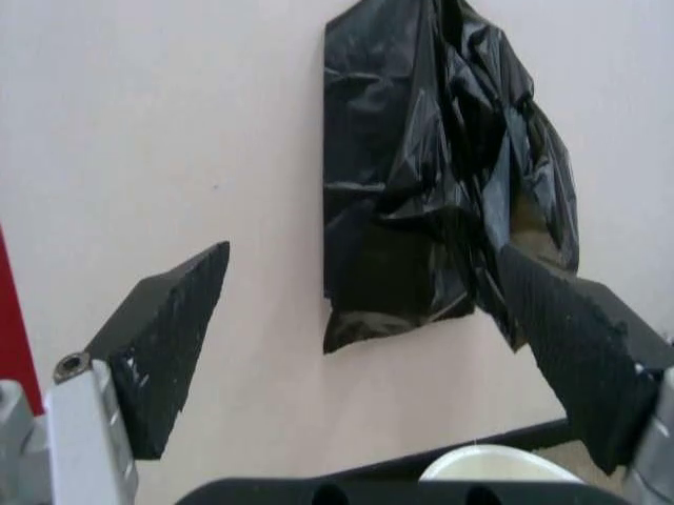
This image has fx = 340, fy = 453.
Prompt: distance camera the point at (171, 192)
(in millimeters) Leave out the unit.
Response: 485

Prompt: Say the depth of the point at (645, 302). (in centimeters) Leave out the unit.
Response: 77.4

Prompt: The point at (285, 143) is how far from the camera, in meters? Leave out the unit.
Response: 0.507

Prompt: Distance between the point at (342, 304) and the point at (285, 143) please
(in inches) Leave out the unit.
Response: 7.9

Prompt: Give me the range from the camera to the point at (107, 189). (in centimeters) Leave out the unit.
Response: 46.4

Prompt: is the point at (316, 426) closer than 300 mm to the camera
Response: No.

